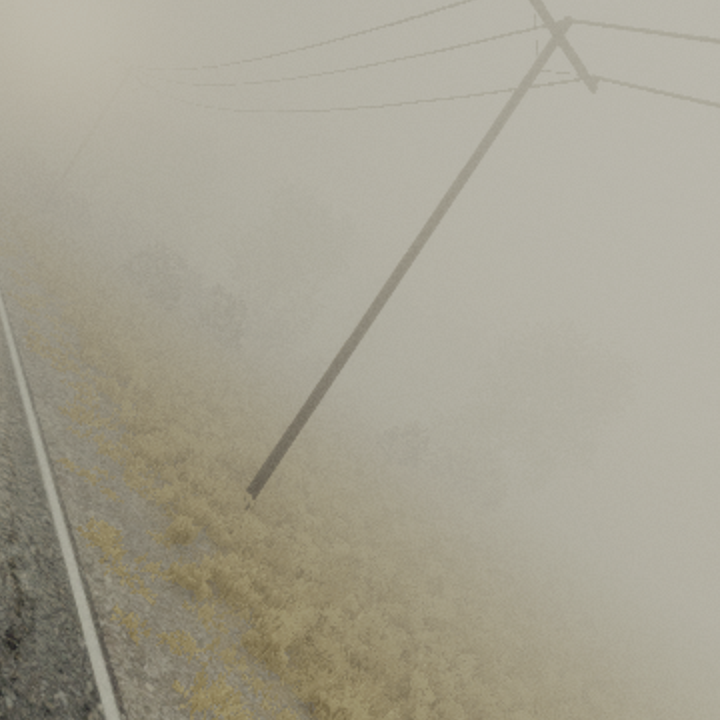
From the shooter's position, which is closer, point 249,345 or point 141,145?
point 249,345

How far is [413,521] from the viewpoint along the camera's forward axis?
22804mm

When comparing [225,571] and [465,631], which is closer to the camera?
[225,571]

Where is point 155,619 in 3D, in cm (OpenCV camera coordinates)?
(-269, 341, 799)

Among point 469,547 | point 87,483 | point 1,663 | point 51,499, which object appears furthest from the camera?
point 469,547

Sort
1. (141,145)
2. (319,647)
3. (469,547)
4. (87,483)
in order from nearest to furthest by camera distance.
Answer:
1. (319,647)
2. (87,483)
3. (469,547)
4. (141,145)

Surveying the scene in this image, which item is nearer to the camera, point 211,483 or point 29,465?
point 29,465

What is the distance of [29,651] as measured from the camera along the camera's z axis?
5820 mm

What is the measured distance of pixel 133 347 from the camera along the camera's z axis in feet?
73.6

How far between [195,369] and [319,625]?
15.6 metres

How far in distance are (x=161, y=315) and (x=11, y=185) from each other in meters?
29.7

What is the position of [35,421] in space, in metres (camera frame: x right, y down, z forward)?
(-5.86, 1.14, 11.20)

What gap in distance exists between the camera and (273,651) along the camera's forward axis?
874cm

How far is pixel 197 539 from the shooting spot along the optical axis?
11111 millimetres

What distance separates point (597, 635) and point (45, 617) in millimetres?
23695

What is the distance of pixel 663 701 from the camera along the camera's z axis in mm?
20970

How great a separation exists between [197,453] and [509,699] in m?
8.80

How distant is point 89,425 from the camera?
13063mm

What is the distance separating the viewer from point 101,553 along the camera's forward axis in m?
8.68

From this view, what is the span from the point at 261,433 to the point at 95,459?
33.7ft

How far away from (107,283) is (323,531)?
21358mm
